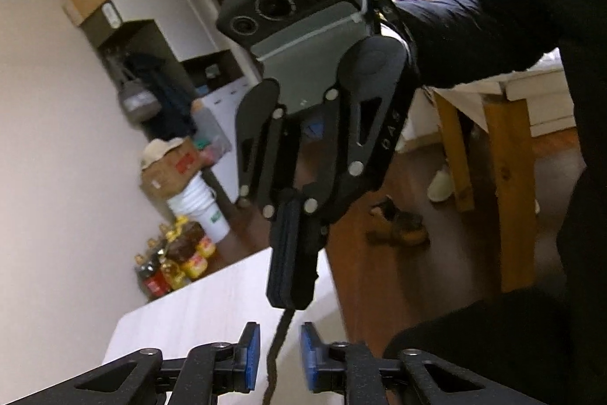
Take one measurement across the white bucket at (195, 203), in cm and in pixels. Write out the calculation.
Actual size ~ 42.3 cm
Edge pixels: (183, 190), (223, 238)
Apparent size = sqrt((223 - 183)**2 + (238 - 190)**2) = 62 px
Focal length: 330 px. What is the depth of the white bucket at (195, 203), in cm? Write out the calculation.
Depth = focal length * actual size / apparent size = 330 * 42.3 / 62 = 225.1 cm
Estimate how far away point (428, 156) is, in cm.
180.1
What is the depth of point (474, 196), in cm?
128.6
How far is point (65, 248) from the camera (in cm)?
144.2
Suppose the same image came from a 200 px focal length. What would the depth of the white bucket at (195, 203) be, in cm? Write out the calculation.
Depth = focal length * actual size / apparent size = 200 * 42.3 / 62 = 136.5 cm
